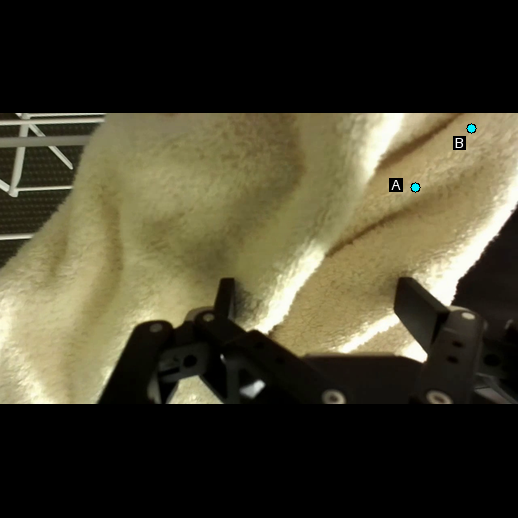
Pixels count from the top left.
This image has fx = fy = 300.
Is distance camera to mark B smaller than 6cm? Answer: No.
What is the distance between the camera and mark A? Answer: Roughly 14.2cm.
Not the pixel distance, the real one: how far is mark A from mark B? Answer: Roughly 3.2cm.
